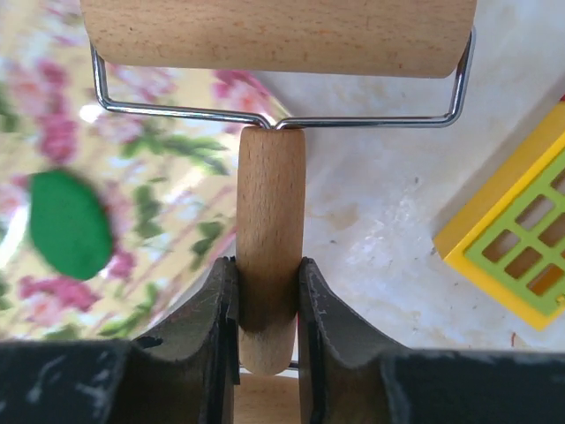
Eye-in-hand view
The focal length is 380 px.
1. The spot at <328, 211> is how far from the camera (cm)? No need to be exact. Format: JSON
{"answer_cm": 23}
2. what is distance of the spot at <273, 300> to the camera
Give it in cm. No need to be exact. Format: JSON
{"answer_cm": 13}
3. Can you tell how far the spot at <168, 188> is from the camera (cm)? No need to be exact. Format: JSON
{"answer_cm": 24}
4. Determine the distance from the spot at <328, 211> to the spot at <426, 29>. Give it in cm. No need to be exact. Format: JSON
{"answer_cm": 14}
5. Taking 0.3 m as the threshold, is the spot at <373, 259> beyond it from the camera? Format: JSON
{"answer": false}
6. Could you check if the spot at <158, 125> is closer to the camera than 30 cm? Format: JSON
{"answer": true}
